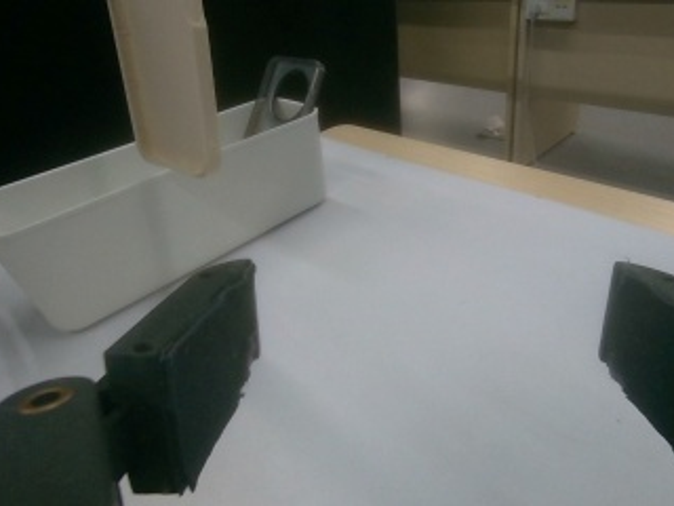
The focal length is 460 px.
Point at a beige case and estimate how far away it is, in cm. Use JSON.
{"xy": [159, 26], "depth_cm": 28.1}
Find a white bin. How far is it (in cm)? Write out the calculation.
Pixel: (100, 228)
Edge pixels: (8, 268), (321, 163)
Size in pixels = sqrt((321 - 8)**2 + (268 - 163)**2) = 330 px
Real size ~ 25.4 cm
Distance = focal length * real size / size in pixels = 460 * 25.4 / 330 = 35.4 cm
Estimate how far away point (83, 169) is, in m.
0.380
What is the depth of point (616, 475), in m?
0.221
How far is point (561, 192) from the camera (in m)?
0.492
